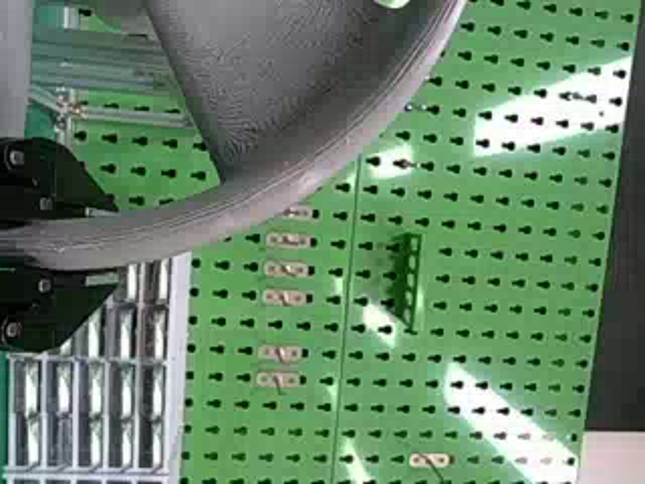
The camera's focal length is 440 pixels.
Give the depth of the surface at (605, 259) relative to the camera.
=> 861mm.
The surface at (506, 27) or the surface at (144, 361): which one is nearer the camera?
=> The surface at (144, 361).
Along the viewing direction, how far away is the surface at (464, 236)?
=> 811mm.
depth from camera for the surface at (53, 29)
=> 301mm.
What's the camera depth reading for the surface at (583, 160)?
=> 837mm.
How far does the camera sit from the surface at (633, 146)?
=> 937mm.
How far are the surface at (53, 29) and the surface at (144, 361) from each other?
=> 430mm.
